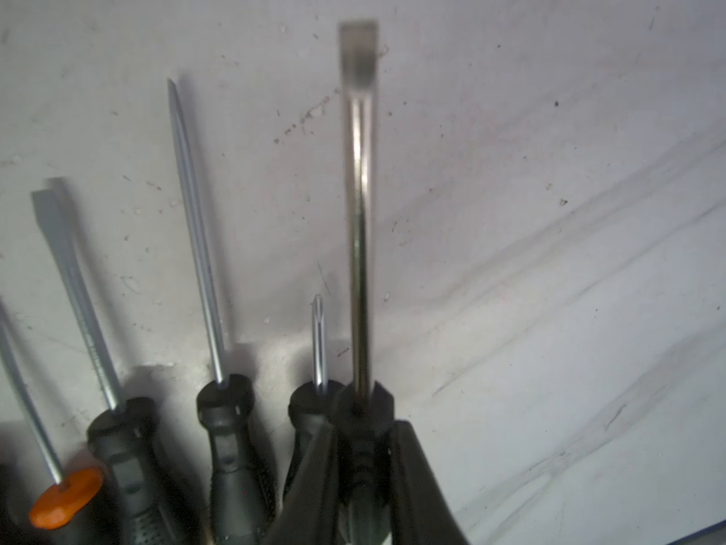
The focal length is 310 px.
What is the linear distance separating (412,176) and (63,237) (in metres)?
0.127

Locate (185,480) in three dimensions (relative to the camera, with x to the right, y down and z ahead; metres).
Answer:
(-0.077, 0.085, 0.134)

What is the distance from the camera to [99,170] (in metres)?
0.101

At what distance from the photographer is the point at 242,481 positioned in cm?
11.8

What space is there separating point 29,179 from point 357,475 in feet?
0.428

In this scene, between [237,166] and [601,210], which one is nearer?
[237,166]

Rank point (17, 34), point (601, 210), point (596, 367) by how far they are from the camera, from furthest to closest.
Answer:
point (596, 367) > point (601, 210) > point (17, 34)

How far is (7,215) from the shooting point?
97 mm

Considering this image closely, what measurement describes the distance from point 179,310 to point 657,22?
241mm

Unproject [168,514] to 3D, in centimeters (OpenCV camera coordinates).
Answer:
(-7.3, 8.4, 11.5)

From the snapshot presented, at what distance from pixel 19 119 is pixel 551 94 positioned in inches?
7.73

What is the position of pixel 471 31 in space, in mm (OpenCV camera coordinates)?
(43, -90, 120)

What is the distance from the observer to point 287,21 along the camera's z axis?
0.104 meters

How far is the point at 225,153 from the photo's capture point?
0.109 metres

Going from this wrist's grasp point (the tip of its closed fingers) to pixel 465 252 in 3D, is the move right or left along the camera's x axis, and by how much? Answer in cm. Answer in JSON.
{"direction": "right", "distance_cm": 4.7}

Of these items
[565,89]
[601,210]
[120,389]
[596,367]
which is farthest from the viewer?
[596,367]

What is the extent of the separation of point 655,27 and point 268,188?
0.190 metres

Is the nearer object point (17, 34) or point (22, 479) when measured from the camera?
point (17, 34)

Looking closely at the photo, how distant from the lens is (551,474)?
19.4 centimetres

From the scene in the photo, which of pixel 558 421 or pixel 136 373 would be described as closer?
pixel 136 373

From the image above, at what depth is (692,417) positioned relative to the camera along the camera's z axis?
0.716ft

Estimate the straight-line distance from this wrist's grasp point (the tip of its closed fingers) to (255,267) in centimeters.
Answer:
7.1

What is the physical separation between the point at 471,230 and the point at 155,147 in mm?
128

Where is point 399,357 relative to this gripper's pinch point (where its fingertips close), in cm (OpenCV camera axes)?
(1.7, -1.2, 5.0)

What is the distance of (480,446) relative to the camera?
0.568 ft

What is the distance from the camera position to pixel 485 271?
5.80 inches

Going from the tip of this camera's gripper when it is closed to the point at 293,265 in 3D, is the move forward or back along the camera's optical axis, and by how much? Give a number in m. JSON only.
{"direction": "forward", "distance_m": 0.028}
